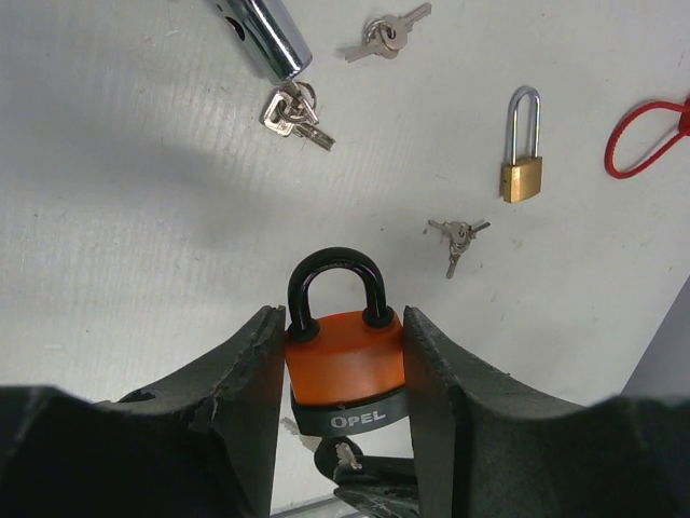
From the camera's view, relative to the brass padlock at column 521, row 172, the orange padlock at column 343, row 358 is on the left.
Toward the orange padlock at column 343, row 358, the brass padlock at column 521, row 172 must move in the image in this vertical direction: down.
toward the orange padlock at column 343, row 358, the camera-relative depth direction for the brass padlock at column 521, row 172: closer
